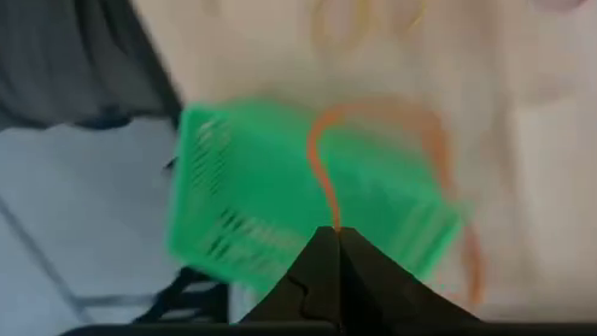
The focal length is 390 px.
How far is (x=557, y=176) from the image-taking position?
218mm

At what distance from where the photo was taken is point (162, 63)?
26.2 cm

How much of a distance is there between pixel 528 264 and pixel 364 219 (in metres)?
0.108

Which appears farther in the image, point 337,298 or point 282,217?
point 282,217

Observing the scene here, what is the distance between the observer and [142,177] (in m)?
1.031

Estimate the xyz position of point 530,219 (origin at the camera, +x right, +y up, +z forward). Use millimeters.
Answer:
(140, -31, 233)

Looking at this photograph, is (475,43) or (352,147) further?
(352,147)

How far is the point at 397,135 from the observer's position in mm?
235

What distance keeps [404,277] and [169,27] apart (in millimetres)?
232

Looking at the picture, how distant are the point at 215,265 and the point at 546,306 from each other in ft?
0.722

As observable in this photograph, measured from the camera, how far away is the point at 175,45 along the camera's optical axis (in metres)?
0.254

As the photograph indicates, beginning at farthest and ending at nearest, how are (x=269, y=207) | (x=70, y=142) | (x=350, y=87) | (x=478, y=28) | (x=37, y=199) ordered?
(x=37, y=199)
(x=70, y=142)
(x=269, y=207)
(x=350, y=87)
(x=478, y=28)

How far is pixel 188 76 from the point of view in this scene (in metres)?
0.260

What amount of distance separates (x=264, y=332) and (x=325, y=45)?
0.211m

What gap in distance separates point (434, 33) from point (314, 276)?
177 millimetres

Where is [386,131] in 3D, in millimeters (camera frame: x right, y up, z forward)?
(53, 22, 236)

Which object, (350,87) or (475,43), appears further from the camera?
(350,87)

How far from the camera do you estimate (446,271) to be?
263 mm

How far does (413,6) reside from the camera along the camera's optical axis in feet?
0.674

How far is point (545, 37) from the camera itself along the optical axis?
19.4cm

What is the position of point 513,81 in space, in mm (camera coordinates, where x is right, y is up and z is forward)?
(114, 46, 206)

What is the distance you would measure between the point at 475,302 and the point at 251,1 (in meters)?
0.246

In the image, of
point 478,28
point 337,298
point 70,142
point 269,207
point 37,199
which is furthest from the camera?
point 37,199
